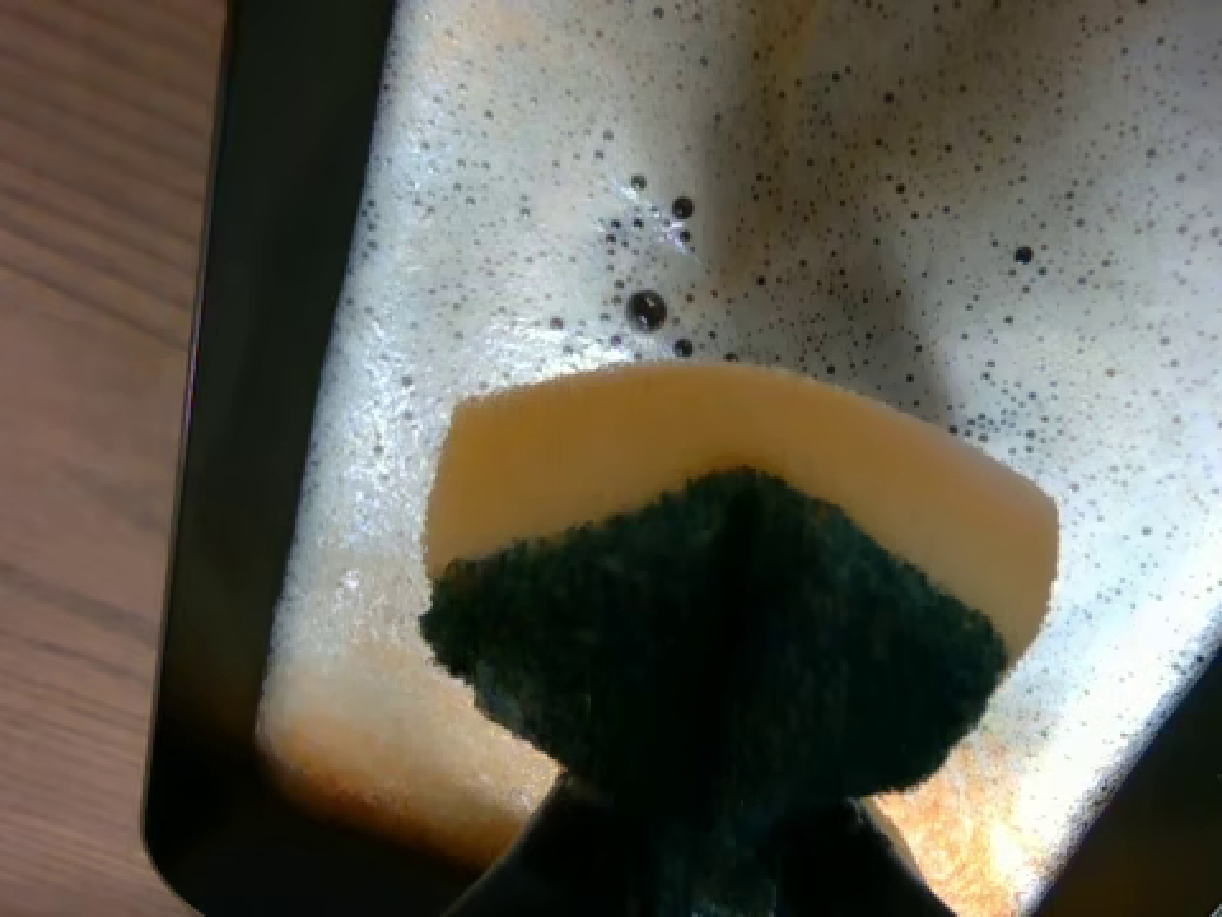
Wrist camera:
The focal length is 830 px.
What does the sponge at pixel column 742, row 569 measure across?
Approximately 4.4 centimeters.
